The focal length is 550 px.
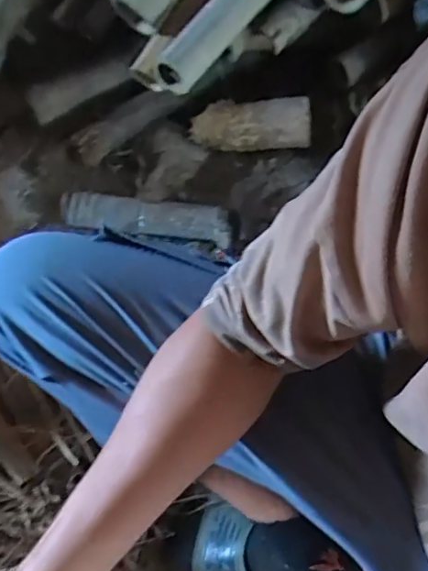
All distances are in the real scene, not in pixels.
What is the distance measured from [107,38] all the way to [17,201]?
29.7 cm

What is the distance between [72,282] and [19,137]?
62.3cm

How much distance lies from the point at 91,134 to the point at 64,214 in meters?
0.14

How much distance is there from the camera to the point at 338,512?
1.490 ft

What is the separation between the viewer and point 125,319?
1.602ft

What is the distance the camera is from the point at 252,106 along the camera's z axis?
90.1cm

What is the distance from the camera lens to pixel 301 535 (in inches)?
23.74

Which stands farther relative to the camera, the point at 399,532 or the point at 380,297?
the point at 399,532

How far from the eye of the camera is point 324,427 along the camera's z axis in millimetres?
471

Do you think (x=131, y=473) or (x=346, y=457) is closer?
(x=131, y=473)

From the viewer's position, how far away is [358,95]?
882mm

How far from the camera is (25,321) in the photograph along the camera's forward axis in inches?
18.85

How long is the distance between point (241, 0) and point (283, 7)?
105mm

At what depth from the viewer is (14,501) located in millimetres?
712

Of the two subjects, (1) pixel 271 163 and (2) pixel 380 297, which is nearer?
(2) pixel 380 297

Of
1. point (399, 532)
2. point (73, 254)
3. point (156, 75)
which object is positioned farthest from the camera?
point (156, 75)

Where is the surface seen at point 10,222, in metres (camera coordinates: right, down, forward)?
(-0.331, -0.103, 0.924)

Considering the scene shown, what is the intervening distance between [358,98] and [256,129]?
17.7 centimetres

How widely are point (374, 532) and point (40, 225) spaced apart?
71.1 cm

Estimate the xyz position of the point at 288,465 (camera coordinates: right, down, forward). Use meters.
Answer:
(0.064, 0.154, 0.463)

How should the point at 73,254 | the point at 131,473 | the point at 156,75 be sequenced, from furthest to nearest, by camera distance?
the point at 156,75 > the point at 73,254 > the point at 131,473

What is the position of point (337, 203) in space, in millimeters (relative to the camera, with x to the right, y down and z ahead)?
(65, -43, 283)

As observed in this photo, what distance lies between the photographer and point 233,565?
26.11 inches
